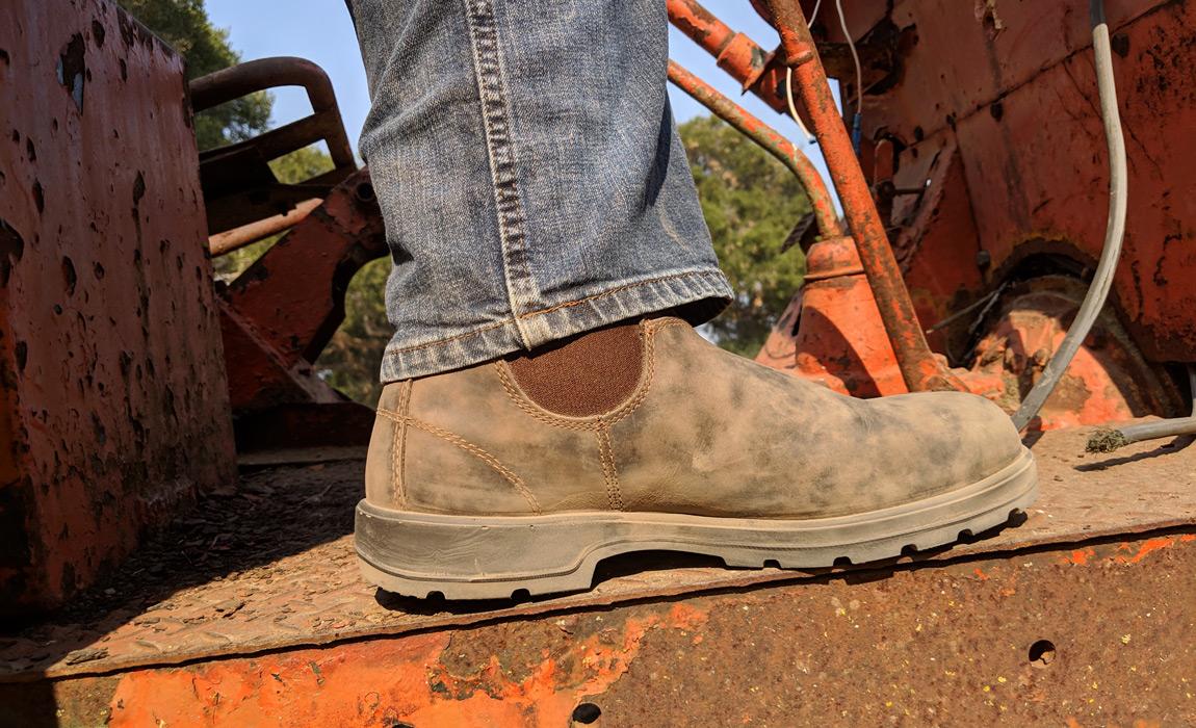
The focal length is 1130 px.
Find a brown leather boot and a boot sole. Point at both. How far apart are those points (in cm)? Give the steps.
Brown leather boot: at (668, 471), depth ≈ 51.1 cm
Boot sole: at (614, 535), depth ≈ 51.2 cm
Offset across the image ≈ 3.8 cm
Depth offset = 51.2 - 51.1 = 0.1 cm
Straight-line distance = sqrt(offset across the image^2 + depth offset^2) = sqrt(3.8^2 + 0.1^2) = 3.8 cm
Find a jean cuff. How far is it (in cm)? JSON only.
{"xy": [559, 322], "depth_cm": 49.0}
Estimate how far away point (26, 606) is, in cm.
50.6
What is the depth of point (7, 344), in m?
0.501
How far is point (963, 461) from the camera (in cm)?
53.1
